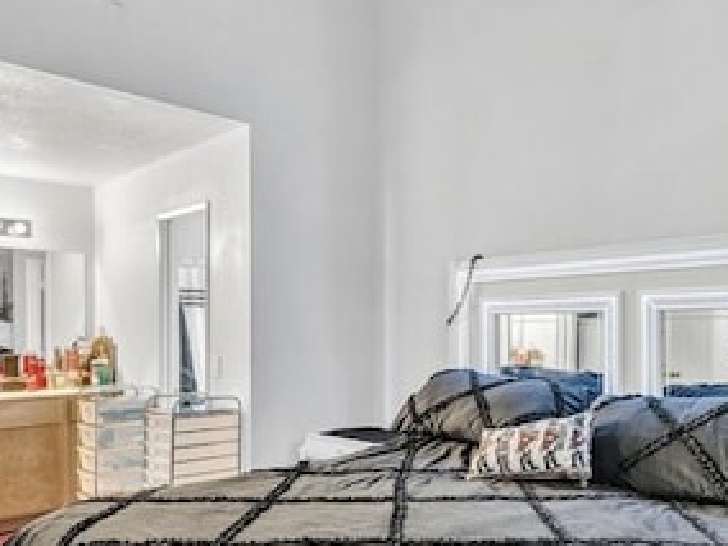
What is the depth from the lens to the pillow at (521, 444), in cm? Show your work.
Edge pixels: (469, 457), (591, 460)
Physical size parallel to the image plane: about 37.3 cm
Size in the image = sqrt((591 - 469)^2 + (460 - 457)^2) = 122 px
Focal length: about 740 px
Depth = focal length * physical size / size in the image = 740 * 37.3 / 122 = 226.2 cm
